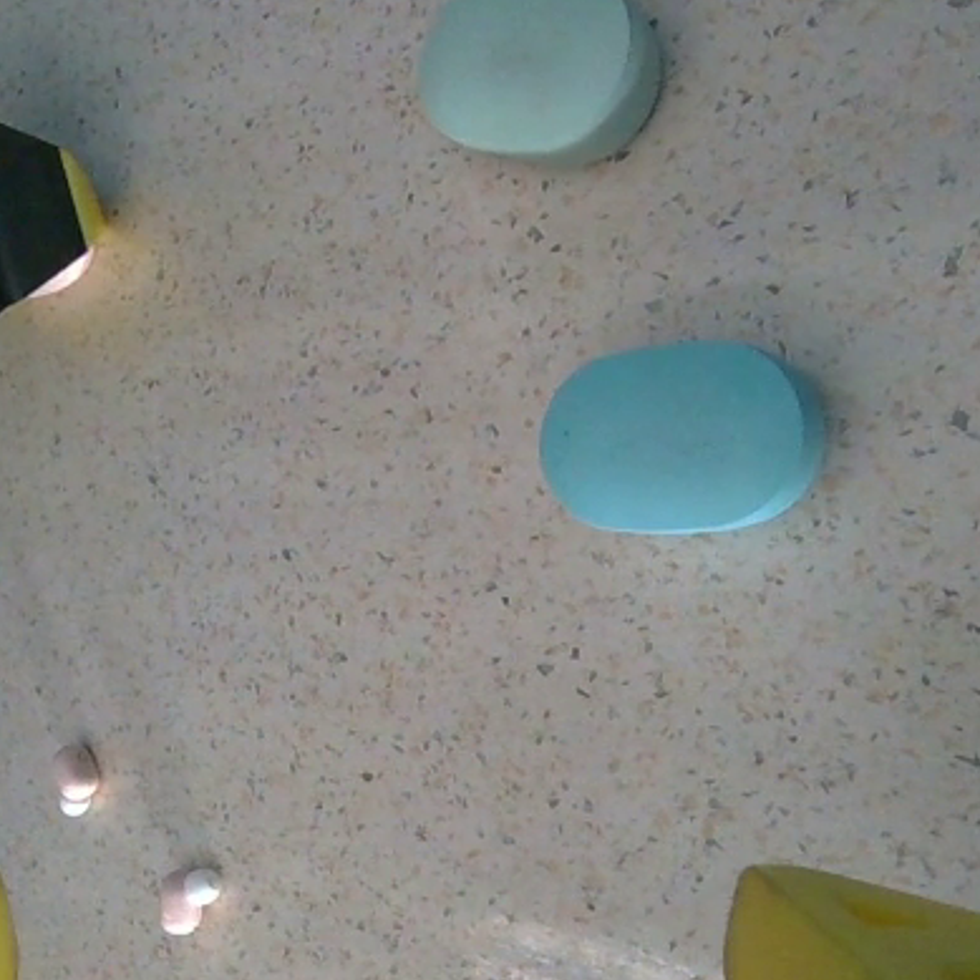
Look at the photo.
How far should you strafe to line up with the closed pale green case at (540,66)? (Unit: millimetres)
41 mm right
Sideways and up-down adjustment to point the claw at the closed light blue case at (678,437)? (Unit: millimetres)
66 mm right, then 2 mm up
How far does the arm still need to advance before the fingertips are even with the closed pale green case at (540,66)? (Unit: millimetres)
185 mm
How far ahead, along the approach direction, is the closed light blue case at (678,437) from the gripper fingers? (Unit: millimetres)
128 mm
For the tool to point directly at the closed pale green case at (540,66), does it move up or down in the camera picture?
up
